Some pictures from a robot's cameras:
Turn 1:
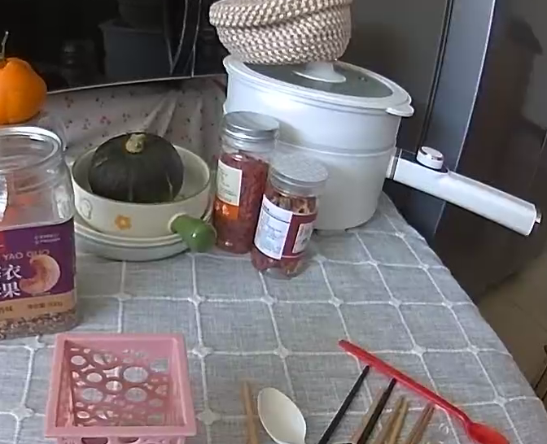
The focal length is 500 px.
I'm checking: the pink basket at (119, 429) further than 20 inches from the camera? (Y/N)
N.
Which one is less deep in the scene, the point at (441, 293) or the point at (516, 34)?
The point at (441, 293).
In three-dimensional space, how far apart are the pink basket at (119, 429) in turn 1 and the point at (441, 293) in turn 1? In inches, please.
18 inches.
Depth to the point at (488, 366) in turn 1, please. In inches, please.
19 inches.
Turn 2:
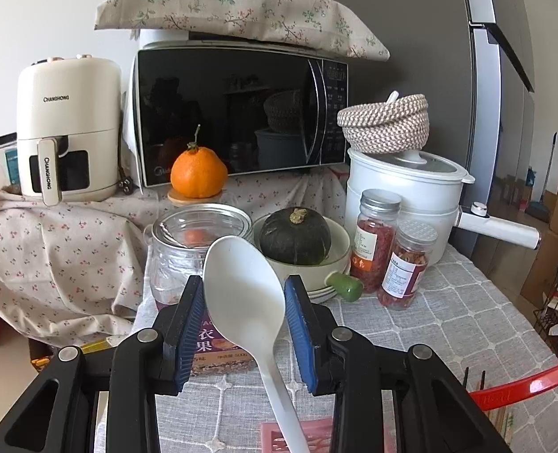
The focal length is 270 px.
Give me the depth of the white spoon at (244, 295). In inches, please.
6 inches.
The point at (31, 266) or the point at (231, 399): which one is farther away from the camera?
The point at (31, 266).
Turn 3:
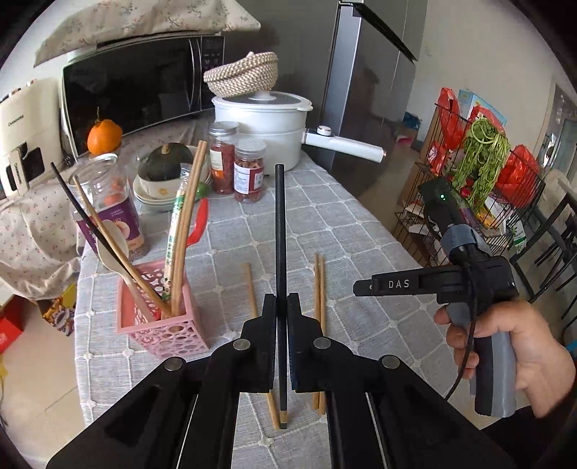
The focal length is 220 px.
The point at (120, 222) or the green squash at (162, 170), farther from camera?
The green squash at (162, 170).
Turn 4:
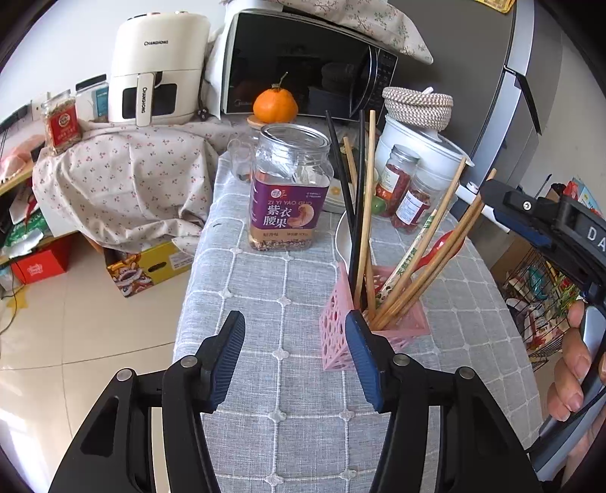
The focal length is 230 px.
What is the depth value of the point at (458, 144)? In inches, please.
21 inches.
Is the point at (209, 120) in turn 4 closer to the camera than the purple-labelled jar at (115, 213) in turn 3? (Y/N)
N.
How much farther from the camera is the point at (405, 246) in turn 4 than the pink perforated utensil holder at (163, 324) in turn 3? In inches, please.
10 inches.
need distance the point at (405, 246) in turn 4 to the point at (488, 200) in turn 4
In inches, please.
12 inches.
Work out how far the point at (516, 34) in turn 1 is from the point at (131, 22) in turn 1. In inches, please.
23 inches.
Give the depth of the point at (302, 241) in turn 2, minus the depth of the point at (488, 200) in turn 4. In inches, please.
9 inches.
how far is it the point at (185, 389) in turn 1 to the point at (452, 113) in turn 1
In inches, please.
24 inches.
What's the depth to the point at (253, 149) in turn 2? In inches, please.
20 inches.
